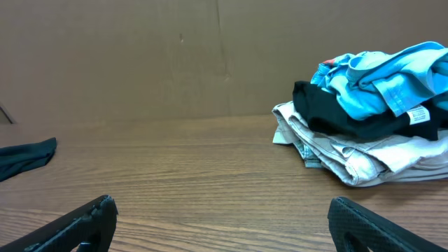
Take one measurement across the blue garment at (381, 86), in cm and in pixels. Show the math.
Actual size ≈ 8.2 cm
Opposite edges: (377, 51), (385, 111)
Size in the image = √((385 − 377)² + (111 − 51)²) = 61 px
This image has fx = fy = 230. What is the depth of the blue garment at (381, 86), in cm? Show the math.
Depth = focal length × actual size / size in the image = 230 × 8.2 / 61 = 30.9 cm
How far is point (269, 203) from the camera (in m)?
0.34
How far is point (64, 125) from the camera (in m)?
0.76
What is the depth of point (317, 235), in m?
0.28
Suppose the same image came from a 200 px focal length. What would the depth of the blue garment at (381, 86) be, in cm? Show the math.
Depth = focal length × actual size / size in the image = 200 × 8.2 / 61 = 26.9 cm
